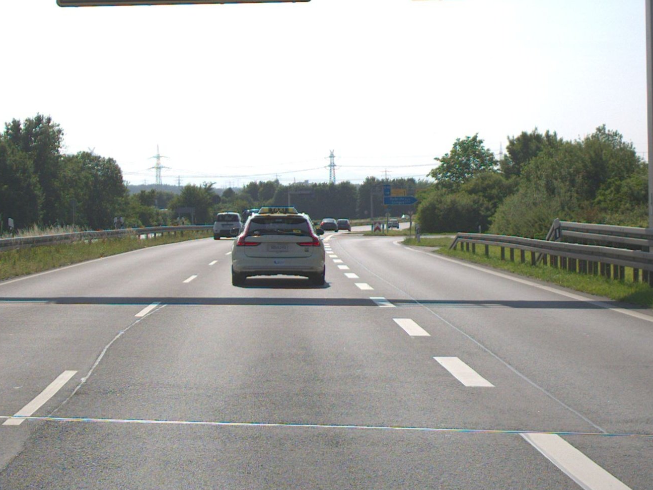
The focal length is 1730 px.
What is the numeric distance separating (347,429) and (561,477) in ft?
8.16

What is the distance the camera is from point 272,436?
11637 millimetres

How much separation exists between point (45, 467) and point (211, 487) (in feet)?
4.06

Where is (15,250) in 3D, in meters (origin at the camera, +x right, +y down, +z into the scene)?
(-7.61, 0.12, 42.03)

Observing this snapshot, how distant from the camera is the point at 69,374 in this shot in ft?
51.5

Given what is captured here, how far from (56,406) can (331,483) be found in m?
4.32

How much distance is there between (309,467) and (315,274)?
75.7ft

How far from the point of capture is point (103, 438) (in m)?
11.4

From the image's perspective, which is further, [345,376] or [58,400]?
[345,376]

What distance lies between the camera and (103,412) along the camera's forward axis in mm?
12999

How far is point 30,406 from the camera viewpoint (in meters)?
13.3

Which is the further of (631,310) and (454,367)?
(631,310)

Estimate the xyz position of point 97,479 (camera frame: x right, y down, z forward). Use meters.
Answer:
(-1.29, 1.31, 9.68)

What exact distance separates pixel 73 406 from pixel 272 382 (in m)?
2.43

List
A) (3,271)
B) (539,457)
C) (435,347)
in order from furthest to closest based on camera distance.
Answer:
(3,271)
(435,347)
(539,457)

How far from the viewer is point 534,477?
9.94 m

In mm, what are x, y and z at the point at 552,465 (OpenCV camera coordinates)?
(1355, 1313, 10387)

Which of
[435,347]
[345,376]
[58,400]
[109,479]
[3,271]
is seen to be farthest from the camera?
[3,271]

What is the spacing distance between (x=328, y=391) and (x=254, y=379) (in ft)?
3.55

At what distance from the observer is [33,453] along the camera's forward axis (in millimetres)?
10615

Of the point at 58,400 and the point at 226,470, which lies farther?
the point at 58,400

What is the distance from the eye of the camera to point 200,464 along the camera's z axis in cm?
1036

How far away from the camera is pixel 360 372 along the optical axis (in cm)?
1617
